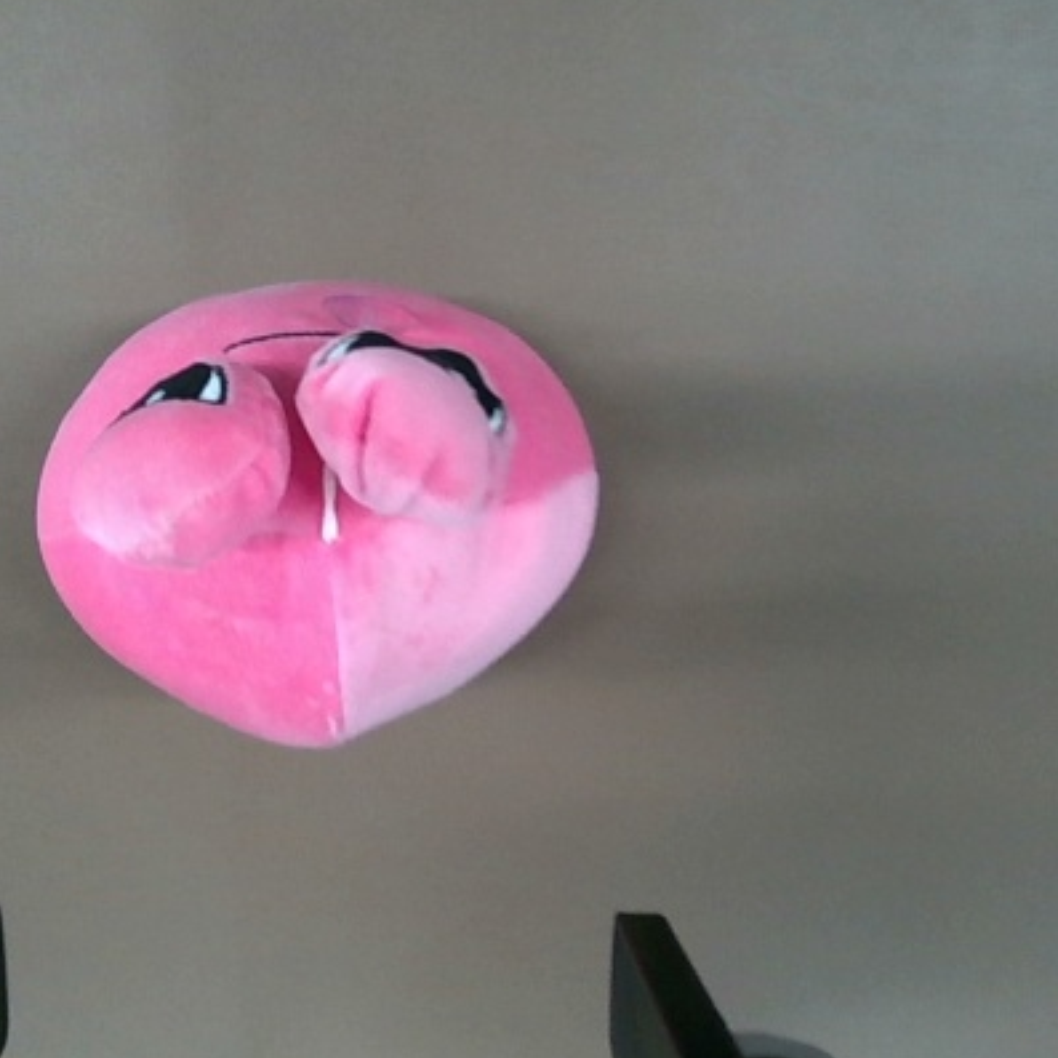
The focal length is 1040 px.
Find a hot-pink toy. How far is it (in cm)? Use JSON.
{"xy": [318, 494], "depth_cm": 26.7}
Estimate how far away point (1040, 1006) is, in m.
0.51
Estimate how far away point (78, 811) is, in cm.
46.5
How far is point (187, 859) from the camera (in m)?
0.47
